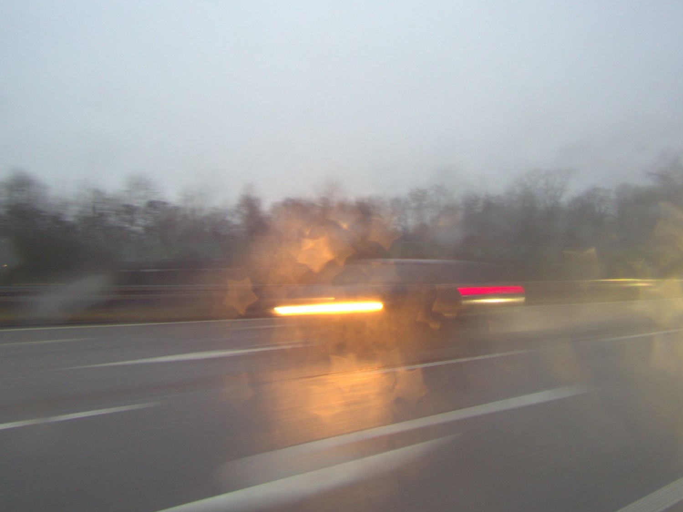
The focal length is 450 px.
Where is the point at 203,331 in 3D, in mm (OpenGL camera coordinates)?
(-2549, -1333, -8102)

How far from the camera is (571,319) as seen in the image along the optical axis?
10.7 m

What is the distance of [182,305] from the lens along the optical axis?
419 inches

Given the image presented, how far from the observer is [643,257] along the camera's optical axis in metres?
20.3

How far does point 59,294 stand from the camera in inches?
360

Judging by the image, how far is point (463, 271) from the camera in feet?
30.1

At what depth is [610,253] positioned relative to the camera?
1895 centimetres

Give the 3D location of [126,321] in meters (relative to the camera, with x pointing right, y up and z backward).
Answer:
(-4.50, -1.33, -9.08)

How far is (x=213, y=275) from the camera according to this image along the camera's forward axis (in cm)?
1073

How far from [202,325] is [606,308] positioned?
444 inches

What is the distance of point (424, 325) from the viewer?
7.94 m

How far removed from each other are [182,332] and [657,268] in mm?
21654

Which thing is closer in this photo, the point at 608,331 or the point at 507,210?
the point at 608,331

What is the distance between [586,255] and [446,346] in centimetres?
1363

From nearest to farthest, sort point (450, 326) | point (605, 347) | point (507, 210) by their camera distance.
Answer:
point (605, 347)
point (450, 326)
point (507, 210)

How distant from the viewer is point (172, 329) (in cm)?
820

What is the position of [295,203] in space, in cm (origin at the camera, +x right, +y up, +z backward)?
(-424, 465, -4088)

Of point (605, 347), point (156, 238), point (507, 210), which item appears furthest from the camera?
point (507, 210)

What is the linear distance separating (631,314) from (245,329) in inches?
385

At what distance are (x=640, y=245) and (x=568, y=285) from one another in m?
5.07

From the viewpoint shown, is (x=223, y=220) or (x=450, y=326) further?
(x=223, y=220)

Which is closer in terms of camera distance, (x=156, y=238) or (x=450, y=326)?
(x=450, y=326)

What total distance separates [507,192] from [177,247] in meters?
29.5
